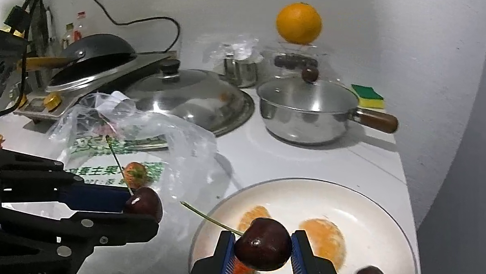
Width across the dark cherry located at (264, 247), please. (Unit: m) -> Roughly 0.024 meters.
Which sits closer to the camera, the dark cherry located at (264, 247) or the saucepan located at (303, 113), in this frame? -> The dark cherry.
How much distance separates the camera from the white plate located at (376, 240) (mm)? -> Roughly 217 millimeters.
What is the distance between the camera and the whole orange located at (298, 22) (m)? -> Roughly 0.421 meters.
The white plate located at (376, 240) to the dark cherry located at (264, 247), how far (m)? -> Roughly 0.155 meters.
